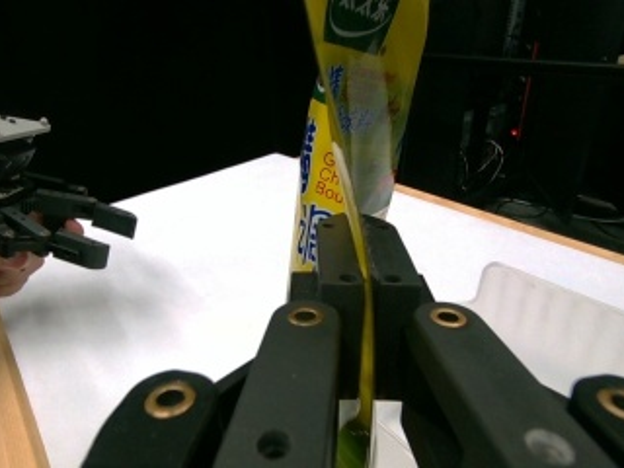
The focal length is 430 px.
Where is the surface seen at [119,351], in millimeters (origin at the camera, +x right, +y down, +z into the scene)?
(-167, 103, 370)

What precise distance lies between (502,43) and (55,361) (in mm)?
1971

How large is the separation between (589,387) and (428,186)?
170.6 cm

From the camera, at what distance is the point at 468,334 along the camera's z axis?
6.7 cm

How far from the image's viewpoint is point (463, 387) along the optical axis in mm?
56

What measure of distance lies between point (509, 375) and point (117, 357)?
372mm

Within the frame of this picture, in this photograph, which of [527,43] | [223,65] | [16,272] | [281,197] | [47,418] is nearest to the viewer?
[47,418]

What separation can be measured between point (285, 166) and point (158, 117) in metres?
0.718

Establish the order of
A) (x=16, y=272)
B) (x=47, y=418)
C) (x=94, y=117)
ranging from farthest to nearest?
(x=94, y=117) → (x=16, y=272) → (x=47, y=418)

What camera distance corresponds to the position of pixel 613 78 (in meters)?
0.886

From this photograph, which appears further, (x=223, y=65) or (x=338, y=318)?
(x=223, y=65)

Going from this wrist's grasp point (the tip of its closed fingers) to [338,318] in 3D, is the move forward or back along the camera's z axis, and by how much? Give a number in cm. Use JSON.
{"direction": "back", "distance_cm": 4.1}

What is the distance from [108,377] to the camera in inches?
13.58

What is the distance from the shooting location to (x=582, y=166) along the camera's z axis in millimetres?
1544

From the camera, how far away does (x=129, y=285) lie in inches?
18.08

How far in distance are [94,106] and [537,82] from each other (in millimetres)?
1692

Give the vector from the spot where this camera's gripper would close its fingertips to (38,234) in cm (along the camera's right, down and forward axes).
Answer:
(-21.7, -0.6, 20.7)

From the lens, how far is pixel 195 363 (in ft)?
1.154

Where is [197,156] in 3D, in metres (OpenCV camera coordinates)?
(-0.371, -0.251, 1.385)

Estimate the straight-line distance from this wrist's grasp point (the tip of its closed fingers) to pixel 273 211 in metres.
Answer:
0.489

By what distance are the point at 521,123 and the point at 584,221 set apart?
0.502m

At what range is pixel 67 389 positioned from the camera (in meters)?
0.337

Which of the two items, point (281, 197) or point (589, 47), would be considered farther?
point (589, 47)

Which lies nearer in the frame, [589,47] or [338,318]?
[338,318]

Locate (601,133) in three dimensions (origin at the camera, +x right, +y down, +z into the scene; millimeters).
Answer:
(1085, -377, 1567)

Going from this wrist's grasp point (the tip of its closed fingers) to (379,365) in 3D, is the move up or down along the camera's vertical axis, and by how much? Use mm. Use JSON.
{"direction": "down", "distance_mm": 19}

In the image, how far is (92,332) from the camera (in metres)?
0.395
